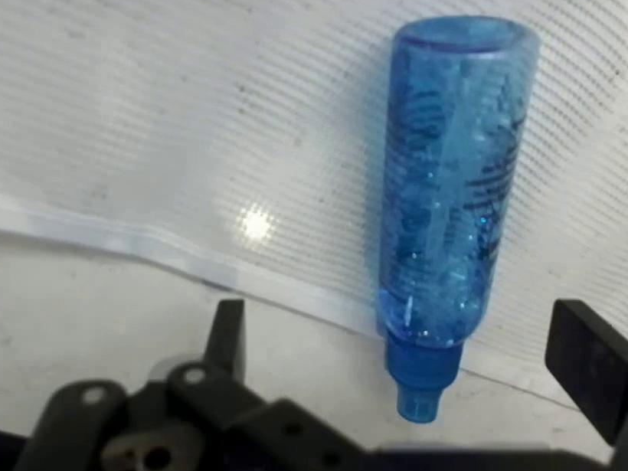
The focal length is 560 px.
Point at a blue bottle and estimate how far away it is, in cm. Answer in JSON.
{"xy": [454, 188], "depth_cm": 13.0}
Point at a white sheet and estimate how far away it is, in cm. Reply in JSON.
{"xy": [117, 125], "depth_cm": 13.8}
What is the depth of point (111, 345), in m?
0.17
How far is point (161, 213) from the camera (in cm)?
15.3
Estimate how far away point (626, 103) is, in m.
0.16
